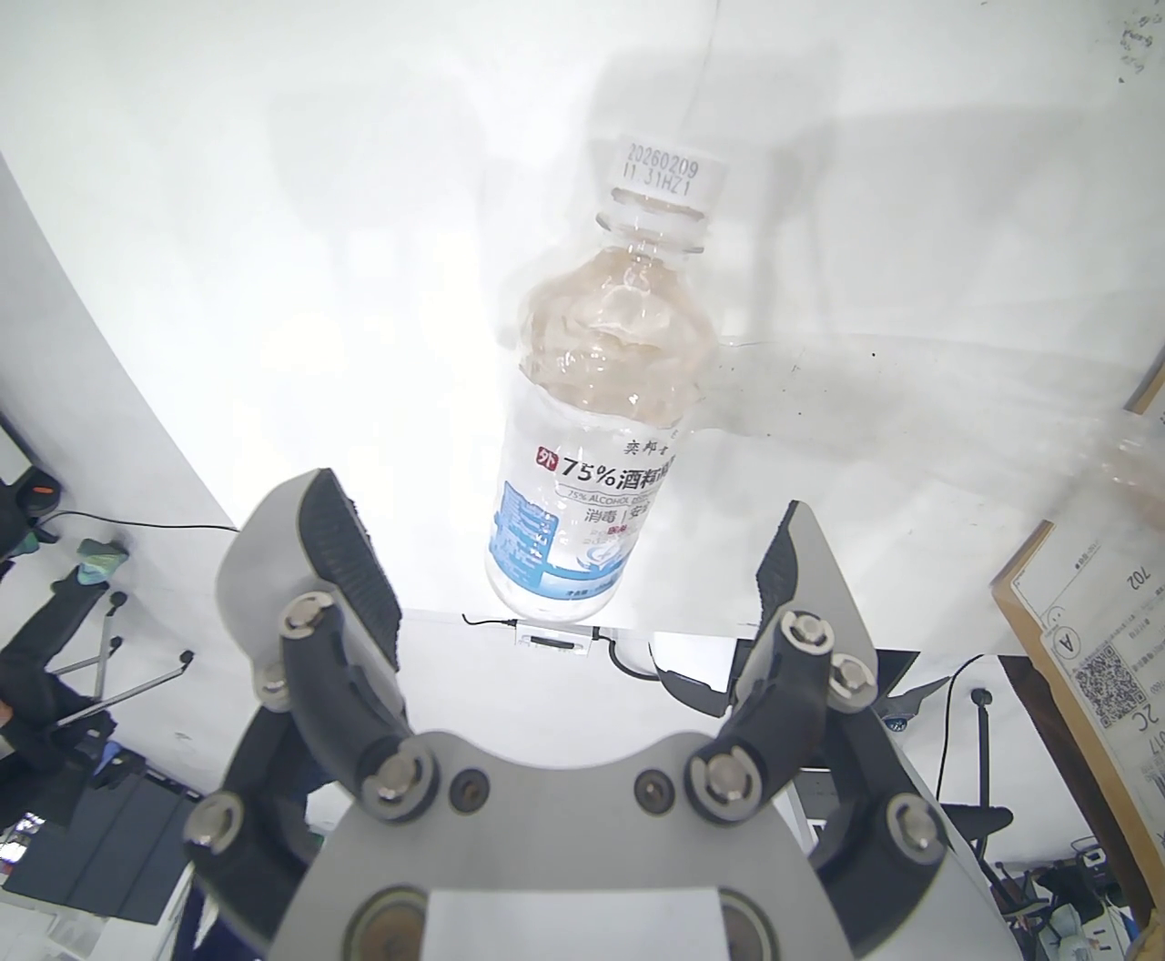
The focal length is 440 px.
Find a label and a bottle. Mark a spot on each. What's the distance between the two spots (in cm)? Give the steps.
Label: at (580, 479), depth ≈ 14.1 cm
Bottle: at (616, 338), depth ≈ 12.5 cm
Gap in the image plane ≈ 4.1 cm
Depth gap = 14.1 - 12.5 = 1.6 cm
Total distance = √(gap in the image plane² + depth gap²) = √(4.1² + 1.6²) = 4.4 cm
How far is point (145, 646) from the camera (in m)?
1.99
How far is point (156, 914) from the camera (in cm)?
280.9
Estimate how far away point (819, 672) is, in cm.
7.8
